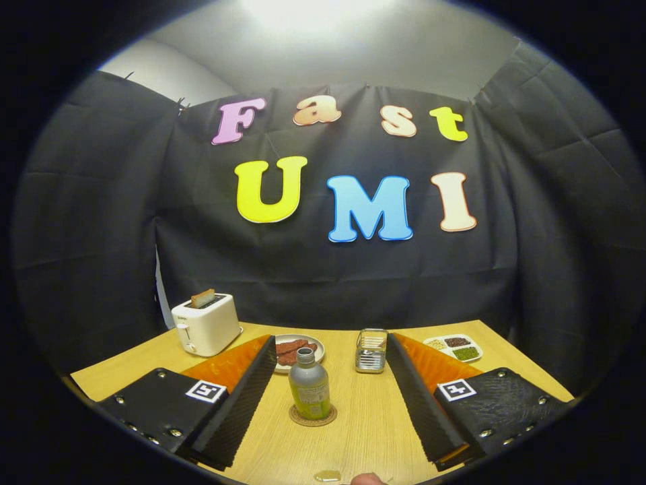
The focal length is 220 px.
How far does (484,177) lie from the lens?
0.67 meters

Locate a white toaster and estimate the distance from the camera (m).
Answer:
(206,324), 0.494 m

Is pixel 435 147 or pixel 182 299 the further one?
pixel 182 299

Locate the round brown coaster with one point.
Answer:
[313, 422]

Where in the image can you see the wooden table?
(356,438)

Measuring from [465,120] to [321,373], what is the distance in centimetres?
115.9

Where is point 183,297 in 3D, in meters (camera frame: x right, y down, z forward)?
(-0.691, 0.297, 0.896)

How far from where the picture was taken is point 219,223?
85.4cm

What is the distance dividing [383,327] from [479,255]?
47.2 cm

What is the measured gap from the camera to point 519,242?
22.37 inches

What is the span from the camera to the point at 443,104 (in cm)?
71.5

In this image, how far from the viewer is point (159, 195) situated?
3.095 ft

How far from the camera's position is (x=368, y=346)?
0.45 meters

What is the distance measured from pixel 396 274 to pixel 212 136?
1.12m

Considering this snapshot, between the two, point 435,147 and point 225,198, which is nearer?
point 435,147

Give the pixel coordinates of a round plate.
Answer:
(318, 350)

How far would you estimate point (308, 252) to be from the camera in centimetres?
79.2

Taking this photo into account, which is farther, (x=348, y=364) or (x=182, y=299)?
(x=182, y=299)

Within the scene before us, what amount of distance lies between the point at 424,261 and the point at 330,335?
0.43 m

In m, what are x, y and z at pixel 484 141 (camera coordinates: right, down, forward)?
(0.694, -0.520, 0.669)

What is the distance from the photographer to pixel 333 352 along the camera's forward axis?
0.53m

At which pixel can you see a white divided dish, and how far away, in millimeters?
(454, 348), 419 millimeters

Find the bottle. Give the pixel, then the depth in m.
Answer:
(309,390), 0.247 m
